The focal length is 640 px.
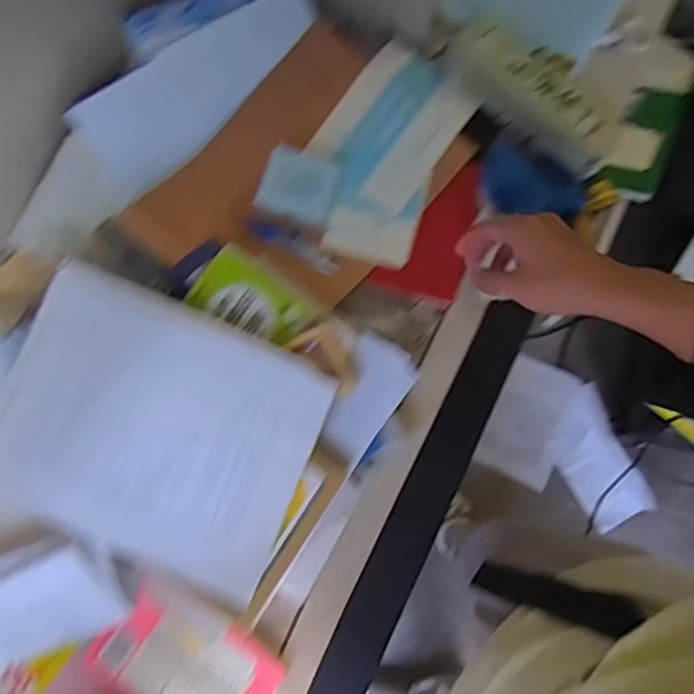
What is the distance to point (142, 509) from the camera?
567 mm

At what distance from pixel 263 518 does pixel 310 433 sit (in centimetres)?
8.6

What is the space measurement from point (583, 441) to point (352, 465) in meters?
0.902

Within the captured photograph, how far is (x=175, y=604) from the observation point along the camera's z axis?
59.7cm

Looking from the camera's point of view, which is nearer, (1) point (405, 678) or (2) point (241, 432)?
(2) point (241, 432)

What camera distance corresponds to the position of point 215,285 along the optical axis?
24.88 inches

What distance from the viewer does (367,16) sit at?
0.738 metres

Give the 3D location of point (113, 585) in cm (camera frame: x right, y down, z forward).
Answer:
(-21.3, 21.8, 58.1)

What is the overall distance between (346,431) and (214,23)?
1.517ft

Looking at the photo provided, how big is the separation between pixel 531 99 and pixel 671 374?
1.193ft

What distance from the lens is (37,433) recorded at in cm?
57.1

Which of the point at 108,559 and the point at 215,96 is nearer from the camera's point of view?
the point at 108,559

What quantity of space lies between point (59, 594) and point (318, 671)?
270 mm

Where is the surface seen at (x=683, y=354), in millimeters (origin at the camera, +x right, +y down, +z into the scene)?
(246, 6, 466)

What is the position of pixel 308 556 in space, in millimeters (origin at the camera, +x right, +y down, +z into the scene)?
(-39, 213, 646)

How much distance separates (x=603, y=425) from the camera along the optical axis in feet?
4.396

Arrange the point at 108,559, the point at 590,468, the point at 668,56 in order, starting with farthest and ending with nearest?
the point at 590,468, the point at 668,56, the point at 108,559

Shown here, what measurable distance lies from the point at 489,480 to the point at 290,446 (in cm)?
84.9

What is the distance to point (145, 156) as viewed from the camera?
29.02 inches

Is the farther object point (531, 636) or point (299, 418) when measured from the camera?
point (299, 418)

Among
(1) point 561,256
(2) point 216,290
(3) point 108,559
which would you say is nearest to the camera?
(1) point 561,256

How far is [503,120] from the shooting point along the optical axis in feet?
2.386

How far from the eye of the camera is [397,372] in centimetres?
62.8
